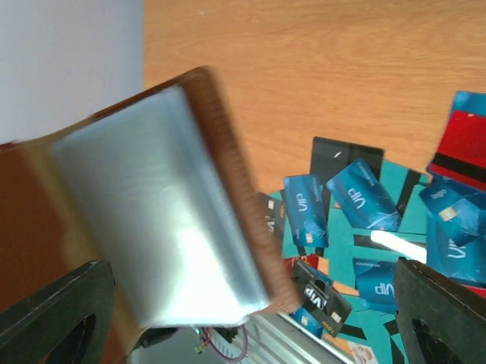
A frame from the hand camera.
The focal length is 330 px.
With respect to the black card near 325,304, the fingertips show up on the left side of the frame.
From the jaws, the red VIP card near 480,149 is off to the right as seen in the photo.
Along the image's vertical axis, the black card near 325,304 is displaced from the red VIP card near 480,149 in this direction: down.
